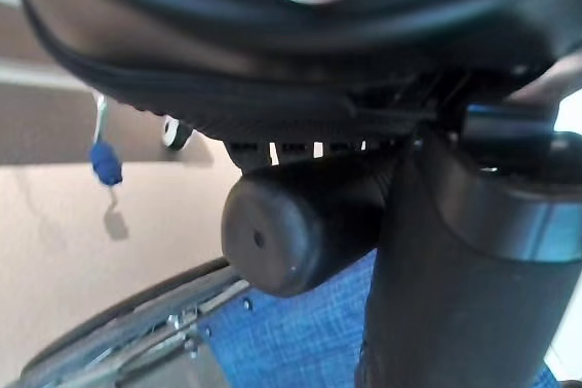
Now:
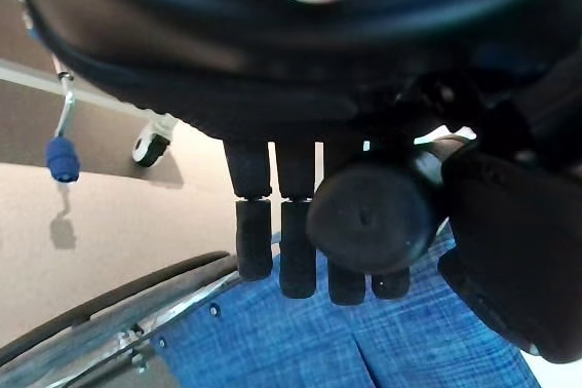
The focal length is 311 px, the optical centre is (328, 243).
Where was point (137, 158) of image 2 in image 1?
[167, 142]
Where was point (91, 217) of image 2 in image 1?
[137, 207]
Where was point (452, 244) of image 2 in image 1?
hidden
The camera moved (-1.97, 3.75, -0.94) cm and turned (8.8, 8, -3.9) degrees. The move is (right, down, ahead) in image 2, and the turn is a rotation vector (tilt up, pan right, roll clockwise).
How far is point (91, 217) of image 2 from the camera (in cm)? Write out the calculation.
Same point in image 1: (137, 207)
Lens distortion: small
Without the rotation = (137, 207) rotated by (-8.8, -8, 3.9) degrees = (75, 238)
Parallax in y = 238 - 217 = 21 px
Pixels from centre = 238 - 243 = -5 px
Depth = (focal length × move down - pixels from centre × move ahead) / parallax = (311 × 3.75 - (-5) × (-0.94)) / 21 = (1166.25 - 4.7) / 21 = 1161.55 / 21 = 55.3 cm
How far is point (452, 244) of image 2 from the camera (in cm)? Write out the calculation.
Same point in image 1: hidden, so can't triangulate
Estimated depth ≈ 18.8 cm
